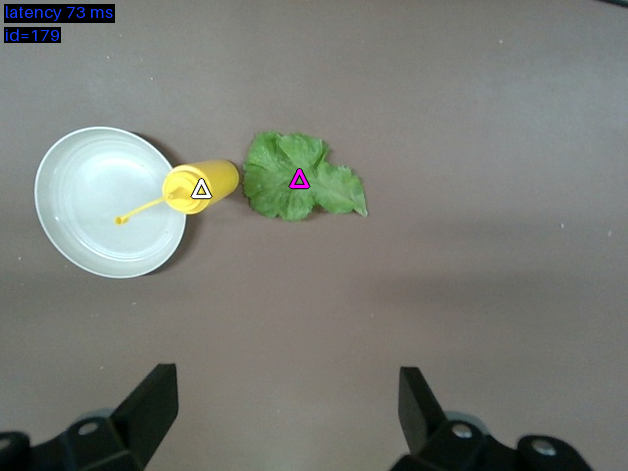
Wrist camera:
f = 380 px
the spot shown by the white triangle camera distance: 35.9 centimeters
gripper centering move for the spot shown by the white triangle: 9.6 centimeters left, 8.3 centimeters up
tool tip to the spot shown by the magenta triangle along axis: 34.0 centimeters
